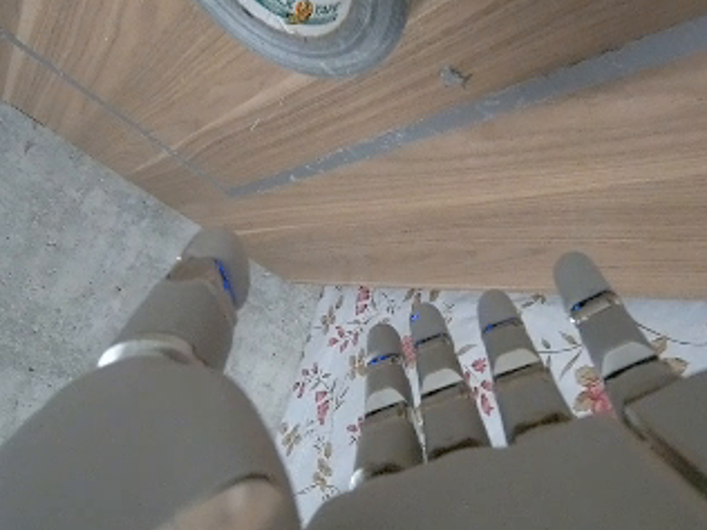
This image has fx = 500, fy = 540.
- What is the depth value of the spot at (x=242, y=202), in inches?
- 26.9 inches
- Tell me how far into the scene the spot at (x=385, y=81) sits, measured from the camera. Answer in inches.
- 14.1 inches
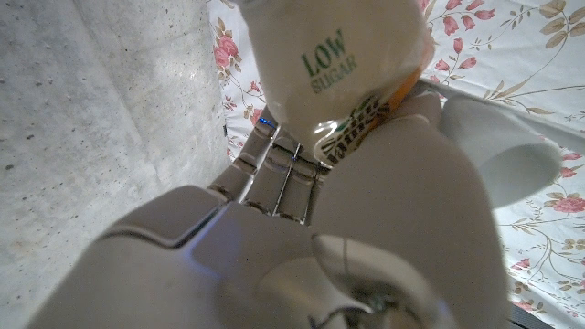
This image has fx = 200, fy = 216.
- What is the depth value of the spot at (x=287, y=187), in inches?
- 4.6 inches
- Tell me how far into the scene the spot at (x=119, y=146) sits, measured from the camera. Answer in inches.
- 21.3 inches
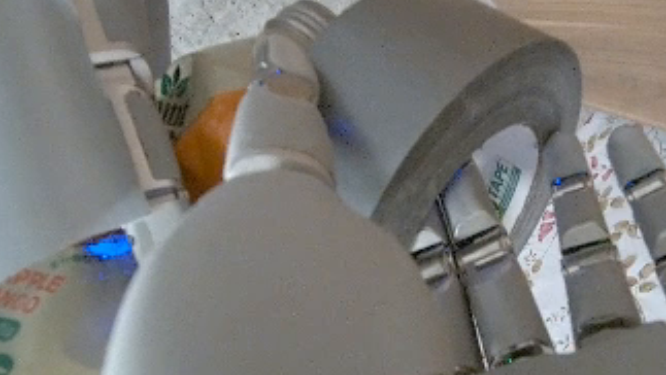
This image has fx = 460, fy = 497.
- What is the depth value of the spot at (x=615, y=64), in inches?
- 21.8 inches
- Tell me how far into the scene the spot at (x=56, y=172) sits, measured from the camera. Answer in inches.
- 4.5 inches
